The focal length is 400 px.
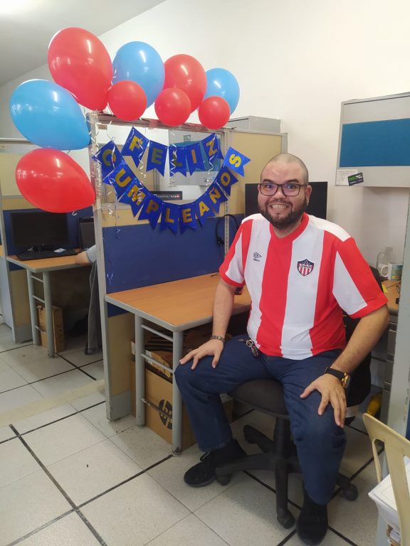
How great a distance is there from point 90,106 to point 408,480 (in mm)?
1911

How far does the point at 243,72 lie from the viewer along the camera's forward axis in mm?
3303

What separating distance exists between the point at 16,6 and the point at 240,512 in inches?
191

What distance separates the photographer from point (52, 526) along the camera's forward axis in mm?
1605

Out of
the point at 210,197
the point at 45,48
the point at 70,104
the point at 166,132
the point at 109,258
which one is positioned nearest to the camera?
the point at 70,104

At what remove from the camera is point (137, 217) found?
7.07 ft

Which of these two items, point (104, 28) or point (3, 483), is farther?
point (104, 28)

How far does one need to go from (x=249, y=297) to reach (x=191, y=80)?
1230 millimetres

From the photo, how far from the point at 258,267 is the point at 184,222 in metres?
0.75

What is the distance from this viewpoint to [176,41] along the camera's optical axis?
3.86 metres

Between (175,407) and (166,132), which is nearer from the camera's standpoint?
(175,407)

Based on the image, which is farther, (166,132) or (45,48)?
(45,48)

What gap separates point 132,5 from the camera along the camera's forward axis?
399 cm

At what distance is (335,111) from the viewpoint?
2.71 meters

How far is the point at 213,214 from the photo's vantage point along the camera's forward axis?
8.29 ft

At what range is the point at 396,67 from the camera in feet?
7.75

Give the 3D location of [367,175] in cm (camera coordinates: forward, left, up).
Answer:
(230, -94, 56)

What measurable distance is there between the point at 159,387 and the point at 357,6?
2597 millimetres

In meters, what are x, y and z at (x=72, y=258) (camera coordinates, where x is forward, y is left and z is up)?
(3.17, 1.05, 0.12)

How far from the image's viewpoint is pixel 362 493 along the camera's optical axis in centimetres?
179

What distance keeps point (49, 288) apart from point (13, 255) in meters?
0.56

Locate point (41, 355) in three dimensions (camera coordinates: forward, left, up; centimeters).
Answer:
(316, 130, -65)

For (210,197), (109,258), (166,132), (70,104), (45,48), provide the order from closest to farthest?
1. (70,104)
2. (109,258)
3. (210,197)
4. (166,132)
5. (45,48)
